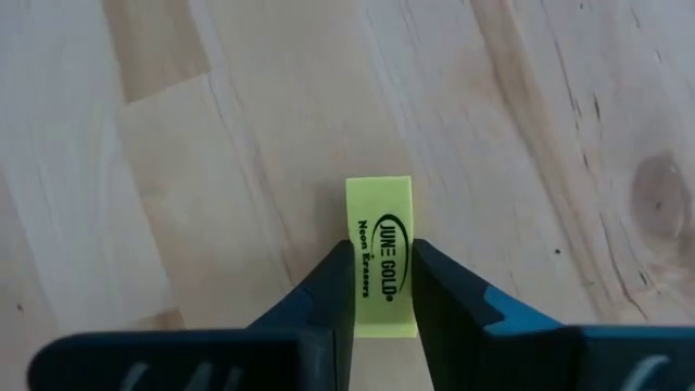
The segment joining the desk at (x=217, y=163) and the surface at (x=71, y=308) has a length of 6 centimeters.
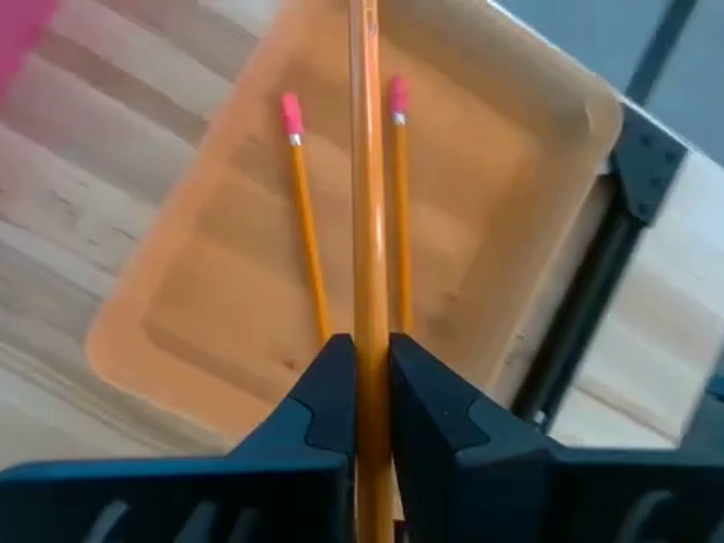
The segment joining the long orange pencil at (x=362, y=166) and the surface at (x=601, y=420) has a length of 33 centimeters.
